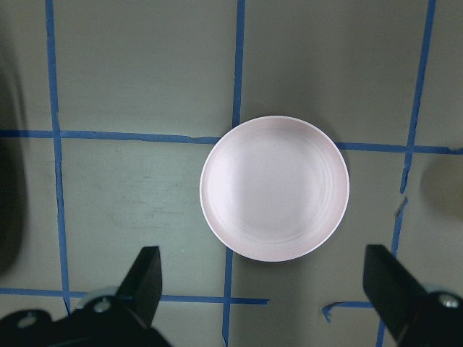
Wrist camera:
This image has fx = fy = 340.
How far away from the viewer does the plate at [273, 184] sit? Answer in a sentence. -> The plate at [273, 184] lies at roughly 466 mm from the camera.
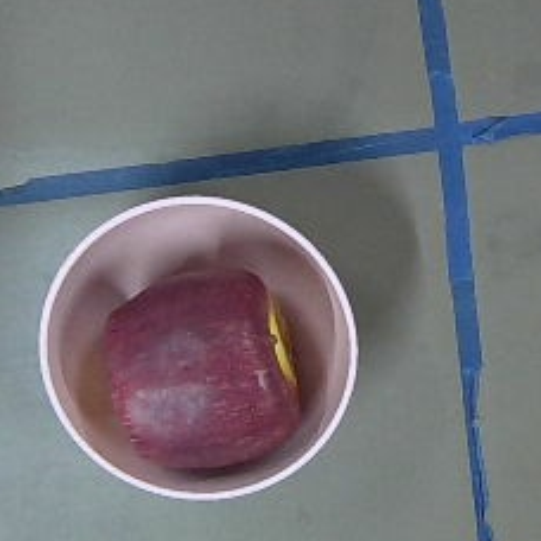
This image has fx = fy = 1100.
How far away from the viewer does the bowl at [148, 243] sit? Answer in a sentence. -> The bowl at [148, 243] lies at roughly 458 mm from the camera.
